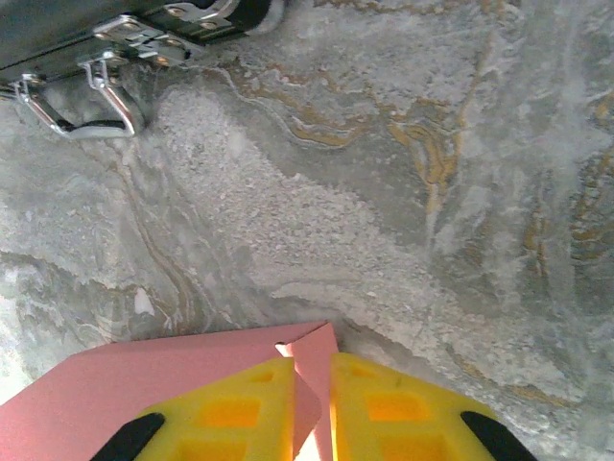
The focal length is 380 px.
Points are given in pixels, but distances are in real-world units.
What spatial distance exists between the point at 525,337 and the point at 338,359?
0.228 ft

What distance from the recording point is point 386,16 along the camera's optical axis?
0.134 m

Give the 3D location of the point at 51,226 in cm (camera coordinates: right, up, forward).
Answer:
(-21.2, 0.4, 30.6)

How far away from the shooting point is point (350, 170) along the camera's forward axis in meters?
0.147

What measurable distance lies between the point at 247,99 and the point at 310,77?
0.036 m

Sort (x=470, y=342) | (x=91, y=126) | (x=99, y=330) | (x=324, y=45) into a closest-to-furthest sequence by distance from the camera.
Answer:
(x=470, y=342) < (x=324, y=45) < (x=91, y=126) < (x=99, y=330)

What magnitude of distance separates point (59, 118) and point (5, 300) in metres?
0.242

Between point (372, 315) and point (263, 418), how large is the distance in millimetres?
91

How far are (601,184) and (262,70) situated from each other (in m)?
0.135

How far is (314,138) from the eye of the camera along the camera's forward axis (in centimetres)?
15.6

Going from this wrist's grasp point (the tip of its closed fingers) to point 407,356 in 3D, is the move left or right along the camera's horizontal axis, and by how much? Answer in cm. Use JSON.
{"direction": "right", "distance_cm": 3.6}

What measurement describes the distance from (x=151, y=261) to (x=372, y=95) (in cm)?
16.6

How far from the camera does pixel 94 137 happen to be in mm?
242

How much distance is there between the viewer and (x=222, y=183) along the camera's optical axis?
189 millimetres

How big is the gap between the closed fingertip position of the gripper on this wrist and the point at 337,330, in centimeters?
6.6

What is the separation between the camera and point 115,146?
24.1cm

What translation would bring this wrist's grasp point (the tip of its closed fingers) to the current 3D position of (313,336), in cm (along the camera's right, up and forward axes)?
(0.1, -0.3, 4.2)

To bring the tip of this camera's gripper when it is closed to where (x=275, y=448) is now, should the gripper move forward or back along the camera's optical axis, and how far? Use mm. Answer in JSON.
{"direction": "back", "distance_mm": 36}

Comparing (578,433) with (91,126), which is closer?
(578,433)

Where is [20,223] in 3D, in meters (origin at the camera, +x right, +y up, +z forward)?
(-0.266, 0.007, 0.343)

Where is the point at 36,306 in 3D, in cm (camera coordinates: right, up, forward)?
(-24.7, -6.9, 33.8)

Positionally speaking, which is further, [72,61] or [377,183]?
[72,61]

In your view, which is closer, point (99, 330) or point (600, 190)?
point (600, 190)

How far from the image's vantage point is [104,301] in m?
0.268

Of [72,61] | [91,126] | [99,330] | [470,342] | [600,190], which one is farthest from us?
[99,330]

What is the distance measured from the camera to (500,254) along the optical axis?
4.72 inches

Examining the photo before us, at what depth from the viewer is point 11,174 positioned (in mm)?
344
